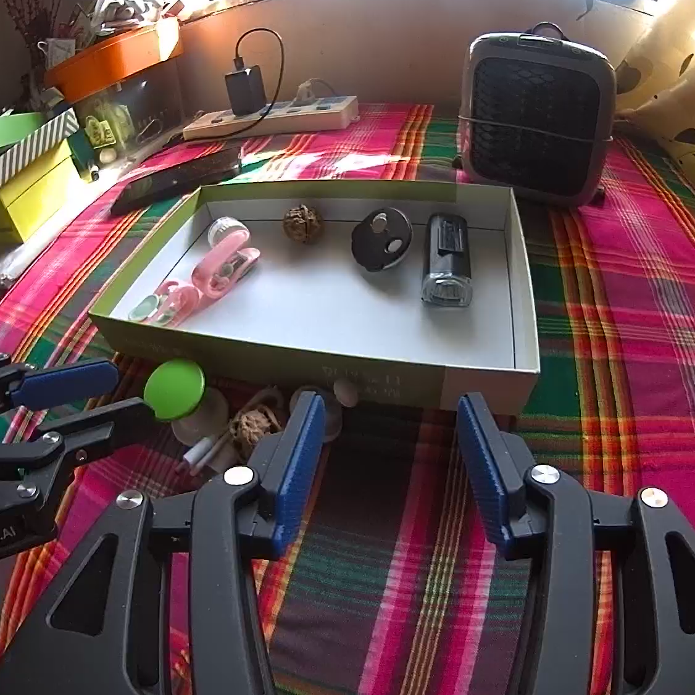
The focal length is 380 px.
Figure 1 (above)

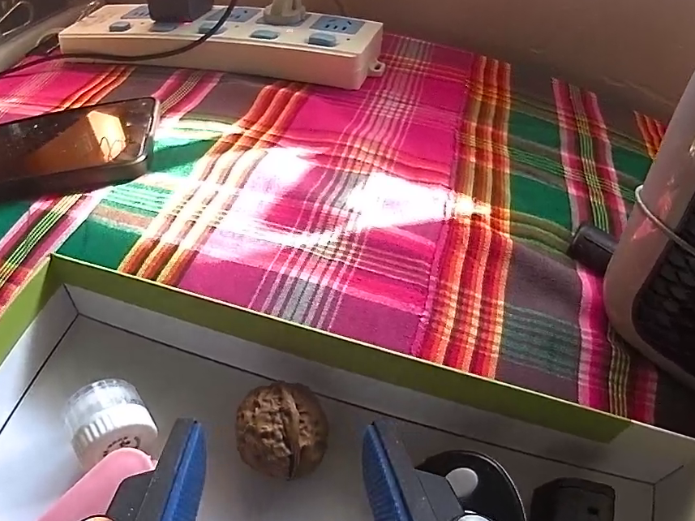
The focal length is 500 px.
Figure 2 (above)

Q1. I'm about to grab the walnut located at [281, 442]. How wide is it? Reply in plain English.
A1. The walnut located at [281, 442] has a width of 2.7 cm.

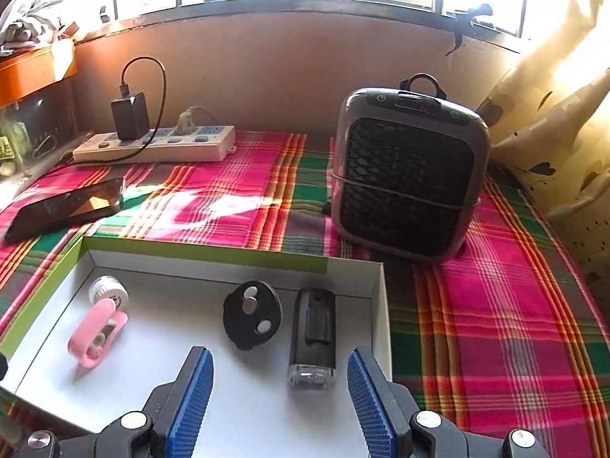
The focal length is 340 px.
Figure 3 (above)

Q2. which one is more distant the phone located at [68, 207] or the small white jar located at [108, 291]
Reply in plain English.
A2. Depth comparison of the phone located at [68, 207] and the small white jar located at [108, 291]: the farther is the phone.

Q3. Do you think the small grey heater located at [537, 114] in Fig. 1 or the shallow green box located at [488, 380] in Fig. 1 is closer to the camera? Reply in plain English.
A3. Weighing the small grey heater located at [537, 114] in Fig. 1 against the shallow green box located at [488, 380] in Fig. 1 for camera distance, the nearer is the shallow green box.

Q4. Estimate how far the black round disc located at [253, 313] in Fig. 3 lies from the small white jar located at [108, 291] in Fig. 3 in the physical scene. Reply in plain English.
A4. Measured point to point, the small white jar located at [108, 291] in Fig. 3 and the black round disc located at [253, 313] in Fig. 3 are 10.4 cm apart.

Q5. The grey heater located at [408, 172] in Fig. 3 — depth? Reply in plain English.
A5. The estimated depth of the grey heater located at [408, 172] in Fig. 3 from the camera is 21.9 cm.

